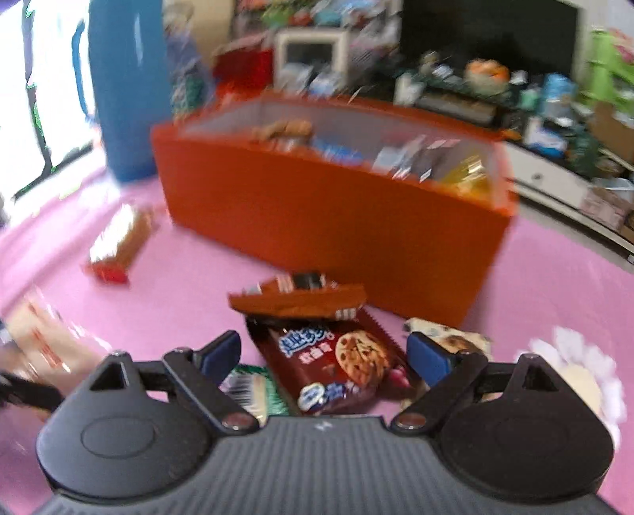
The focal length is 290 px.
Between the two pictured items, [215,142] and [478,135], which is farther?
[478,135]

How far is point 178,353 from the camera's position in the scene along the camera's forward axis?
8.7cm

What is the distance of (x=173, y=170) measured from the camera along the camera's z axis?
0.716 ft

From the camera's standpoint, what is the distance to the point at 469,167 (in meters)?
0.21

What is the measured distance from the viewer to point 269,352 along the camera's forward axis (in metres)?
0.14

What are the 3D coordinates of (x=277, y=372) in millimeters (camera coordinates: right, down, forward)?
(-24, 52, 131)

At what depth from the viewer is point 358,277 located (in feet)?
0.63

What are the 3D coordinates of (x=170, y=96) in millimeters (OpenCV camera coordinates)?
(-228, -241, 333)

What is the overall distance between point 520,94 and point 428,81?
46.4 cm

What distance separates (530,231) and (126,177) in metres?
0.55

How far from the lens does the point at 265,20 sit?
4.880ft

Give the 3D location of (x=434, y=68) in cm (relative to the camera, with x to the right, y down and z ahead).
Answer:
(51.9, -95.0, 114.3)

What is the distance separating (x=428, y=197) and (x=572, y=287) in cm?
23.8

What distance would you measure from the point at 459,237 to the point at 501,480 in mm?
126

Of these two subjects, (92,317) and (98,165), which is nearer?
(92,317)

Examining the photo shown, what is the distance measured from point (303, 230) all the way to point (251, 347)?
83mm

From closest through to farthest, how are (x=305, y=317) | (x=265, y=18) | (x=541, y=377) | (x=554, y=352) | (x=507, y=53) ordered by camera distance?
(x=541, y=377), (x=305, y=317), (x=554, y=352), (x=507, y=53), (x=265, y=18)

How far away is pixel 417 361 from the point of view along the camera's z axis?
119 mm

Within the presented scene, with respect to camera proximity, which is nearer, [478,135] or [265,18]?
[478,135]

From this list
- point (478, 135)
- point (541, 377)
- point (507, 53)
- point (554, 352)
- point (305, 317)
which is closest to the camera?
point (541, 377)

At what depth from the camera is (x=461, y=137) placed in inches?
9.87

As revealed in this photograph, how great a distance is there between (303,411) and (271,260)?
0.13 m

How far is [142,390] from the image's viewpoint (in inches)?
2.53
